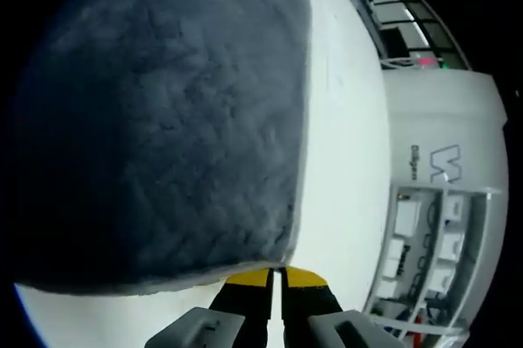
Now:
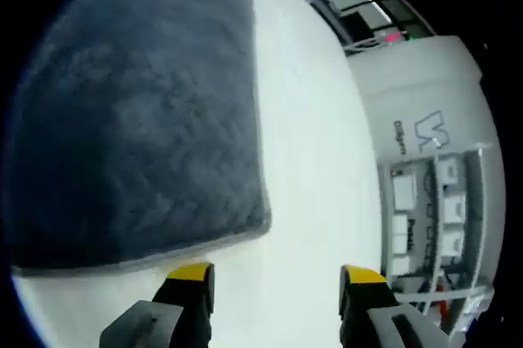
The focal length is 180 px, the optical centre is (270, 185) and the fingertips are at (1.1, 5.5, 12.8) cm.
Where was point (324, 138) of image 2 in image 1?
[354, 154]
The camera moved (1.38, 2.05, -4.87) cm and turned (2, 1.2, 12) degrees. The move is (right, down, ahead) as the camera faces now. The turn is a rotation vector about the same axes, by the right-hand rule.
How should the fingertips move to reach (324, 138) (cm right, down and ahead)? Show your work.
Match in image 1: (354, 154)
Lens distortion: too large to triangulate
Depth by eye ≈ 29.8 cm
Right of the camera ≈ 9.3 cm
Down from the camera ≈ -8.2 cm
From the fingertips = (right, down, depth) − fingertips = (9.3, -8.2, 29.8) − (1.1, 5.5, 12.8) = (8.2, -13.7, 17.0) cm
If I closed now, would that point be between the fingertips? no
